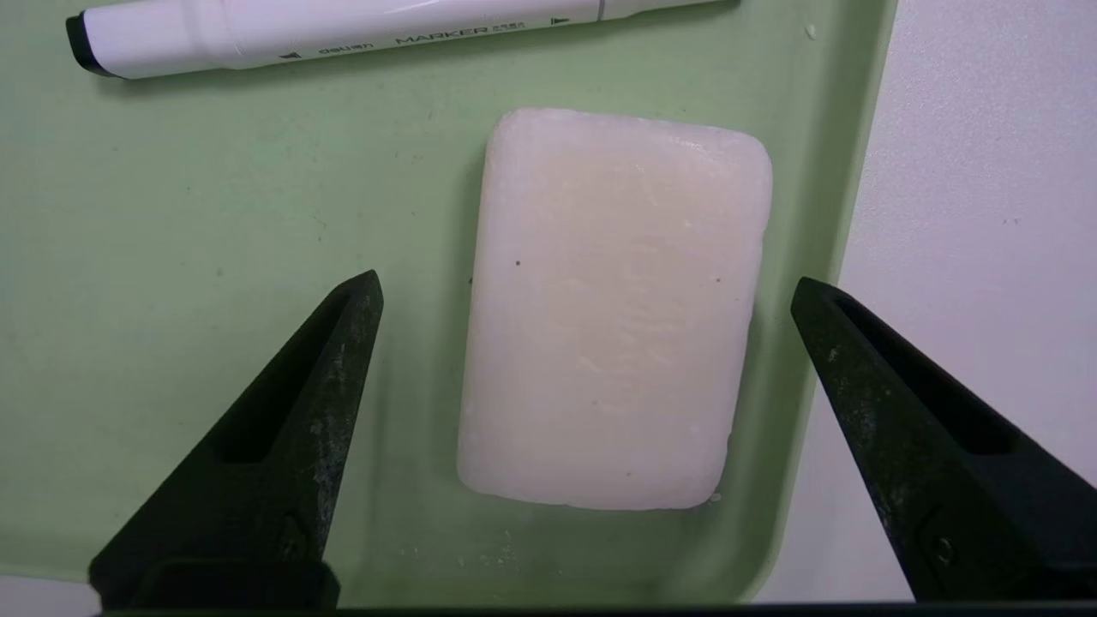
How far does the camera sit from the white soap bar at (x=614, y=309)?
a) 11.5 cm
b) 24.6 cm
a) 11.5 cm
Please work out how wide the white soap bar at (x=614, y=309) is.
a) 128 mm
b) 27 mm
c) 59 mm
c) 59 mm
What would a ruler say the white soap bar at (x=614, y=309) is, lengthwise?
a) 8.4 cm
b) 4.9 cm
a) 8.4 cm
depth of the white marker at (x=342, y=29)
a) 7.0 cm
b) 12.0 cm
b) 12.0 cm
